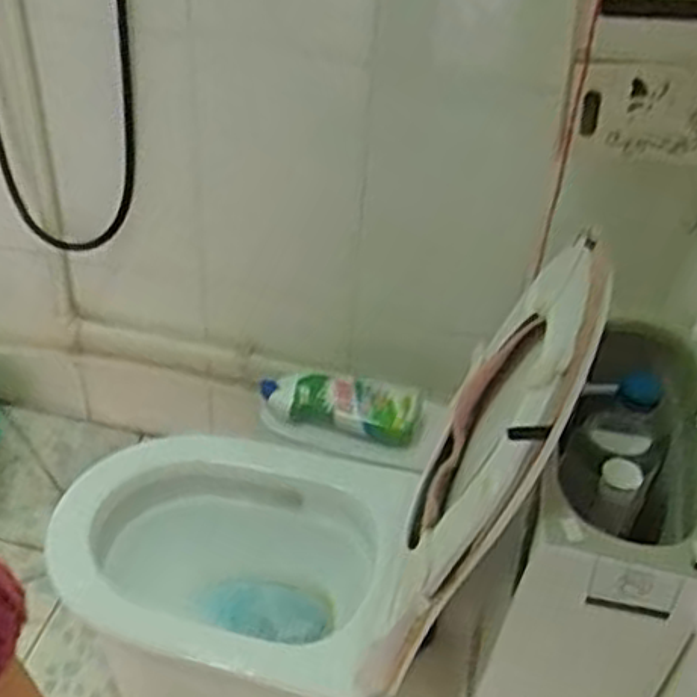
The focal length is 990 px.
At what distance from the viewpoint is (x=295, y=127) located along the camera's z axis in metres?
1.405

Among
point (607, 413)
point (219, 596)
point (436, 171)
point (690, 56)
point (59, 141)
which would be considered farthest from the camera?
point (436, 171)

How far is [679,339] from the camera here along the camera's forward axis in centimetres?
103.8

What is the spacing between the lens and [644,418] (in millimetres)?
1005

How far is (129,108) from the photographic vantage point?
55.97 inches

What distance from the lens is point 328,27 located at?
128.4 cm

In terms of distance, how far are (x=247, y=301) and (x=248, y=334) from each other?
0.184 ft

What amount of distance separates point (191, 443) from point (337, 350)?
14.05 inches

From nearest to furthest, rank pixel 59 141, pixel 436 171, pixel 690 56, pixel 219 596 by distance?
pixel 690 56
pixel 219 596
pixel 59 141
pixel 436 171

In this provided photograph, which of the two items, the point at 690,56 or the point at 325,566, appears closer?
the point at 690,56

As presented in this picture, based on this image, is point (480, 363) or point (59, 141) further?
point (59, 141)

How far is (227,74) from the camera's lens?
4.555 feet

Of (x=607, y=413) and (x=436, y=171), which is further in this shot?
(x=436, y=171)

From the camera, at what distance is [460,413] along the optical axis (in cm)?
111.5

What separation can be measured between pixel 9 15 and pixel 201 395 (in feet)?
2.072

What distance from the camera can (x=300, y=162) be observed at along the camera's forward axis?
4.700 feet

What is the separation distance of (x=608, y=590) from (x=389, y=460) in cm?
60.0

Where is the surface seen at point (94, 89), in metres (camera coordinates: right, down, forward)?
(-0.346, -0.348, 1.380)

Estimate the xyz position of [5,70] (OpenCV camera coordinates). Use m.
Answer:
(-0.463, -0.371, 1.366)

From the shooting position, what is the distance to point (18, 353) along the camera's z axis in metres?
1.638

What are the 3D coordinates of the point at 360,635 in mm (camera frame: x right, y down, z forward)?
(13, 300, 1008)

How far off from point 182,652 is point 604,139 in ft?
2.427

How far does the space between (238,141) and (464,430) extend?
58.8cm
